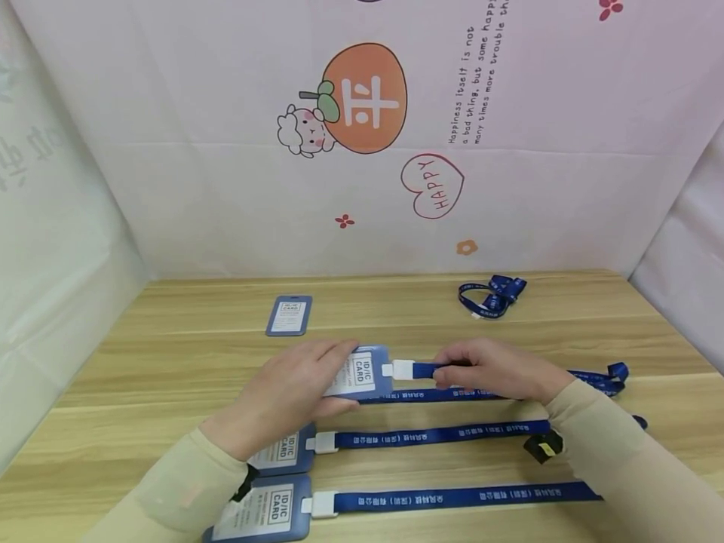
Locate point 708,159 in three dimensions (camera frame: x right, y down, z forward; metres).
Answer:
(0.596, -0.214, 0.570)

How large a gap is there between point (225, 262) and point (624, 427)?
2.236 ft

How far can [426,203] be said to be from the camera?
2.115 ft

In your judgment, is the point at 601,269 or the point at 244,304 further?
the point at 601,269

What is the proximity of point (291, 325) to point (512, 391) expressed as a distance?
1.308 ft

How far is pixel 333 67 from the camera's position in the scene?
490 millimetres

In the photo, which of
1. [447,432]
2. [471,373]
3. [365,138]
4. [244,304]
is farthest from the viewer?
[244,304]

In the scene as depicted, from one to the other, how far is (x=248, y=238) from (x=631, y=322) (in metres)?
0.742

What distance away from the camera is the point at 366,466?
440 mm

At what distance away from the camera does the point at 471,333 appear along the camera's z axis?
0.626 metres

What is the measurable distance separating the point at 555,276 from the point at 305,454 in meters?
0.619

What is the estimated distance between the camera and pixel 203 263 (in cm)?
73.0

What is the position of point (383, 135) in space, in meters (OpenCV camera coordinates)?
(0.033, -0.236, 0.557)

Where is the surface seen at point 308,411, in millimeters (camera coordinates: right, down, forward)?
(-53, 158, 370)

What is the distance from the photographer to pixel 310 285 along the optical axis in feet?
2.443

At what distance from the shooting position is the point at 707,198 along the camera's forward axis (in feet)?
1.910

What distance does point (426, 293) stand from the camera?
70.5 centimetres

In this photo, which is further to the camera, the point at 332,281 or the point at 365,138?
the point at 332,281

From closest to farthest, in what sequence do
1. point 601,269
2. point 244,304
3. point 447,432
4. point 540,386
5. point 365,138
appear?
1. point 540,386
2. point 447,432
3. point 365,138
4. point 244,304
5. point 601,269

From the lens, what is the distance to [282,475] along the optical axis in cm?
44.2

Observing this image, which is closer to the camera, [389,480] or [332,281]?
[389,480]

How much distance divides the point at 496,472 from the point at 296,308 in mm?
432

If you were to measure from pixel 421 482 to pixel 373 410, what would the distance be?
114 mm
